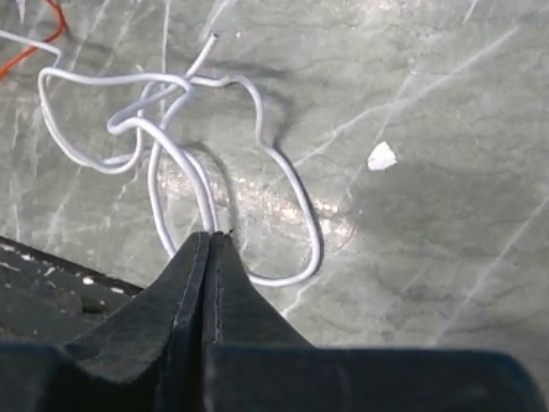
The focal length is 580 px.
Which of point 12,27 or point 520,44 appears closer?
point 520,44

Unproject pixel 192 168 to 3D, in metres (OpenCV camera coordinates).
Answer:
(-0.032, -0.014, 0.216)

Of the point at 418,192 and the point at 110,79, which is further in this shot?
the point at 110,79

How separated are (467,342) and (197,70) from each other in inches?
5.27

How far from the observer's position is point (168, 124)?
0.728 ft

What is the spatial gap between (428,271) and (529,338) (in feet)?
0.11

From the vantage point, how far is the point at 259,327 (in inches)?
3.40

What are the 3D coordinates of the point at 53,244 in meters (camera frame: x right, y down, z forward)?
(-0.102, 0.018, 0.257)

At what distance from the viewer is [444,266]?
0.619 ft

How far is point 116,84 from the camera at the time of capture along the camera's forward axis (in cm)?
23.2

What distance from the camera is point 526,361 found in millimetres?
183

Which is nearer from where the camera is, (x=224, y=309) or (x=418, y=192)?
(x=224, y=309)

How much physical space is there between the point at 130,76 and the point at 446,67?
12.2 cm

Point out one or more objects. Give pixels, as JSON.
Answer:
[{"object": "white cable", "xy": [177, 107]}]

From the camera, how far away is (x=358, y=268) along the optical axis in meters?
0.20

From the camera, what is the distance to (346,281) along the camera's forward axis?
0.20 metres

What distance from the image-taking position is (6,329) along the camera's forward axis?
10.82 inches

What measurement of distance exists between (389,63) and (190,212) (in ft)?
0.31
